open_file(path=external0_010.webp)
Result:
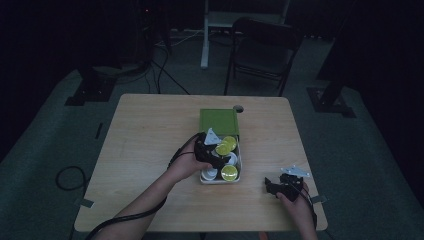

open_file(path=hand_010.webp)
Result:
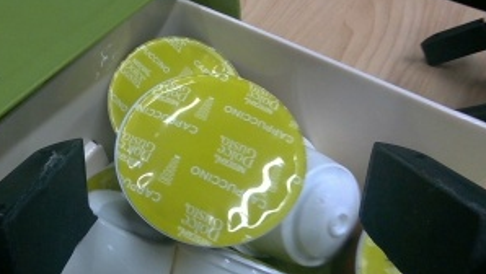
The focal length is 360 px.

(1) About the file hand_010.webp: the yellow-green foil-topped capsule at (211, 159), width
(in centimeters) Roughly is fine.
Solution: around 5 centimeters
